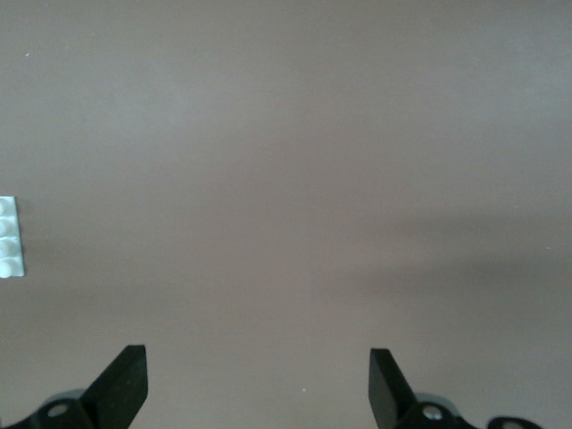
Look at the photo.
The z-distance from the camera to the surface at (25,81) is 54.4 centimetres.
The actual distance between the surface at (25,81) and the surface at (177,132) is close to 23.2 centimetres.
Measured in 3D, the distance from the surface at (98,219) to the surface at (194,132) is 20.2 centimetres.
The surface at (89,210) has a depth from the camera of 57.4 centimetres.
